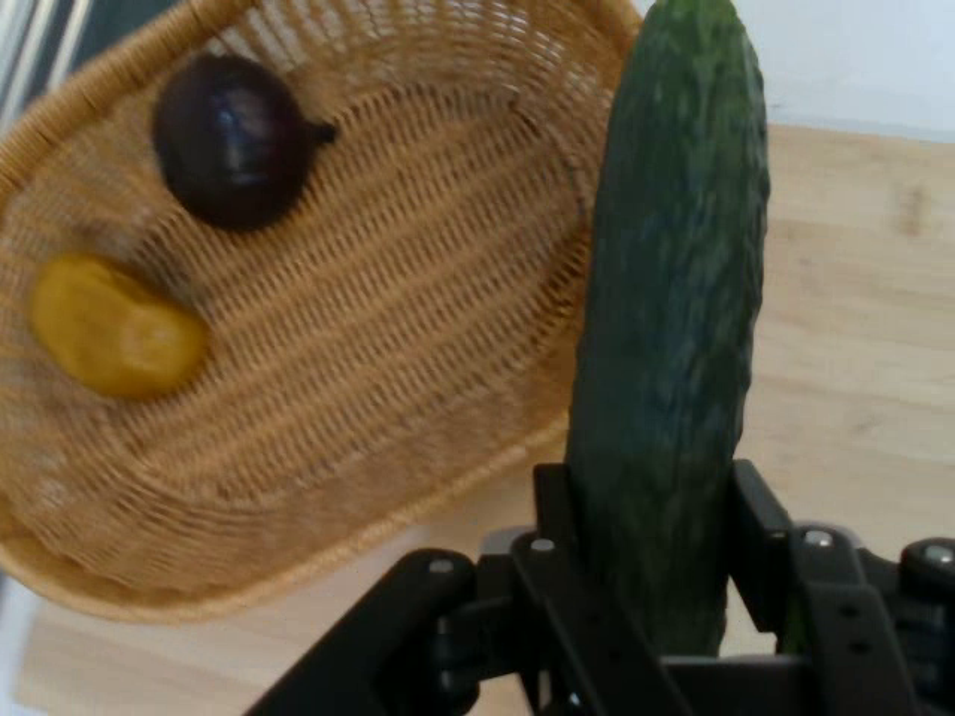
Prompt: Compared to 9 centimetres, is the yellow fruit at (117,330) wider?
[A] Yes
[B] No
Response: [B]

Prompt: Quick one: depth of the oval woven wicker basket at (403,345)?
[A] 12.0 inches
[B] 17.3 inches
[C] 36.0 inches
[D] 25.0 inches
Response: [B]

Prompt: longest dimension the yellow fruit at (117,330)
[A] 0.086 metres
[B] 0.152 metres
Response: [A]

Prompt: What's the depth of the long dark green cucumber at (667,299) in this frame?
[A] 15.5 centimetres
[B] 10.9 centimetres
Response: [A]

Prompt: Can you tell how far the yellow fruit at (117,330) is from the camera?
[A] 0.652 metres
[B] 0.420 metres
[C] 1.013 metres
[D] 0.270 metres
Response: [B]

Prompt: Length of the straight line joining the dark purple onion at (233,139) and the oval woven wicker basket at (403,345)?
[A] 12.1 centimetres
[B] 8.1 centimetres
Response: [A]

